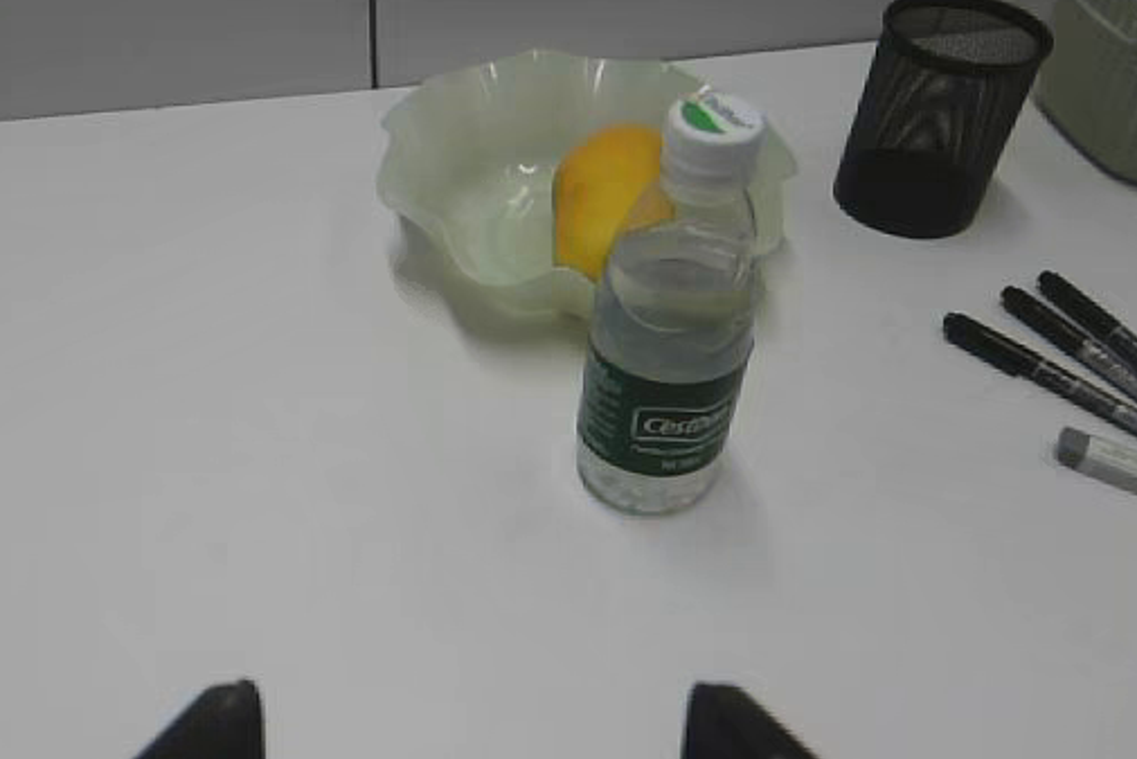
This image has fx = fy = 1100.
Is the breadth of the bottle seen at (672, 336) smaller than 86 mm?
yes

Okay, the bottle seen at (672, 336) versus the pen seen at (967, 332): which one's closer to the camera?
the bottle

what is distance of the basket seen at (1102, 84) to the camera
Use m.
0.63 m

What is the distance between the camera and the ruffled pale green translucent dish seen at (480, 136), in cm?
62 cm

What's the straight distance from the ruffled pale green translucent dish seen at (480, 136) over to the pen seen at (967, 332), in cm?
27 cm

